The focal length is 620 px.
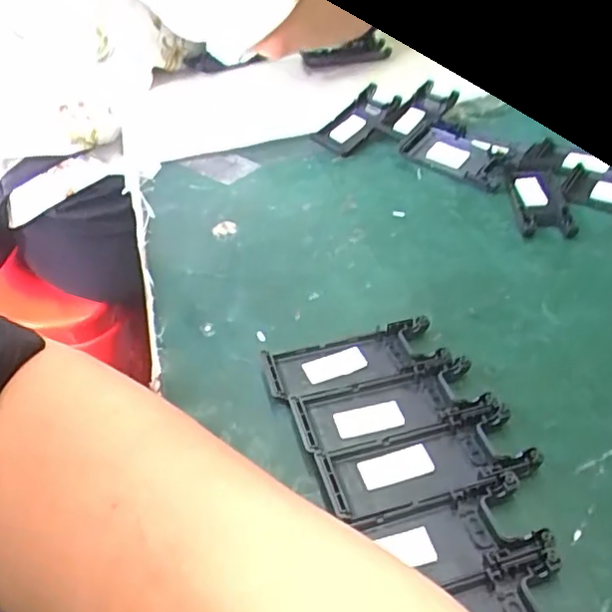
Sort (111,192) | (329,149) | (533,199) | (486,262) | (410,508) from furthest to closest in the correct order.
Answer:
(111,192) > (329,149) > (533,199) > (486,262) > (410,508)

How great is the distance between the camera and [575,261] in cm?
41.5

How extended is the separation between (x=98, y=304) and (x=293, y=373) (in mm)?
526

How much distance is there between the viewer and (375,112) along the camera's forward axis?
57.2 centimetres

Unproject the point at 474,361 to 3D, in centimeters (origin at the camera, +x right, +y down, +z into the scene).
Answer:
(9.6, 3.1, 35.1)

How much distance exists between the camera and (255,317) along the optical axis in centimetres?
39.1

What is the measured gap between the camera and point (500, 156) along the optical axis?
500 mm

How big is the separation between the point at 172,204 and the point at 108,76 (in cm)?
22.9

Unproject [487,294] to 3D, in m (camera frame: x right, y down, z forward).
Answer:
(0.115, -0.007, 0.391)

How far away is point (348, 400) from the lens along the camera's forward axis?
0.339 m

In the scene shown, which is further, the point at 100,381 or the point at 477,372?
the point at 477,372

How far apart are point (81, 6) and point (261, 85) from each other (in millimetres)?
218

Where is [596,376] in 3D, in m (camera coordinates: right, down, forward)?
(0.161, 0.039, 0.342)

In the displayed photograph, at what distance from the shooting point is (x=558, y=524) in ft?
0.909

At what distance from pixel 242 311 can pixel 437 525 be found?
180 mm

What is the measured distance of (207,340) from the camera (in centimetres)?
39.1

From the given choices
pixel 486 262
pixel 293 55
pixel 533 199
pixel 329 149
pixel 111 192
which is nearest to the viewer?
pixel 486 262

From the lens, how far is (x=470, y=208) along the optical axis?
471 mm

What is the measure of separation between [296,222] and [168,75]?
336mm

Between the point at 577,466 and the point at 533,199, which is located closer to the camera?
the point at 577,466

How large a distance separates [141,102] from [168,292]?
34.1 cm

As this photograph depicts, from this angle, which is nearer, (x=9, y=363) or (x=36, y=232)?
(x=9, y=363)

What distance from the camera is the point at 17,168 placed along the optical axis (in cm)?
70.7
